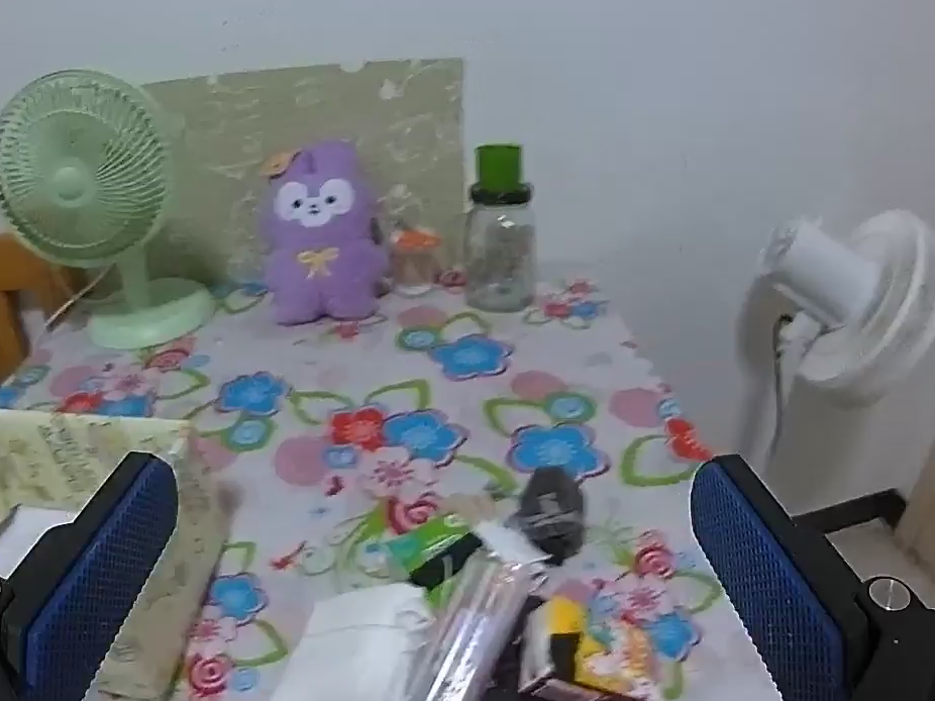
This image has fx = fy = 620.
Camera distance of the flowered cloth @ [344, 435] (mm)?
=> 521 mm
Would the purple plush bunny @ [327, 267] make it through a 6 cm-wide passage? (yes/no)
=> no
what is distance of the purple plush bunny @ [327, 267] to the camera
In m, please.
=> 0.707 m
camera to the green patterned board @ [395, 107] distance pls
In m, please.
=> 0.776 m
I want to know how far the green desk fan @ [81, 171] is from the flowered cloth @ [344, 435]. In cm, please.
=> 37.6 cm
